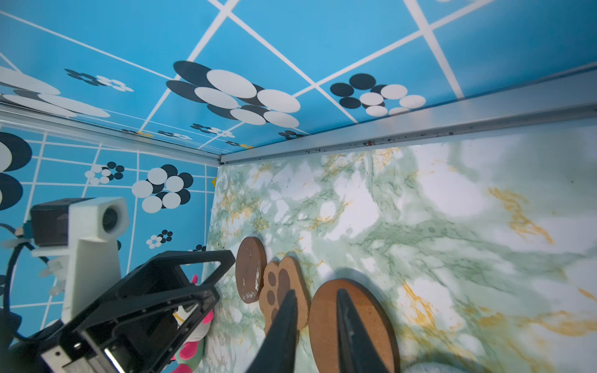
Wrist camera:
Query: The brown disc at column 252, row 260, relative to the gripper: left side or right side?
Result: left
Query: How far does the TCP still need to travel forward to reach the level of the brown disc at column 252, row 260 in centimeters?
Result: 21.2
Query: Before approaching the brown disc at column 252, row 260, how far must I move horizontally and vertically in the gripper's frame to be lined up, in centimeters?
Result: left by 10.6, down by 19.6
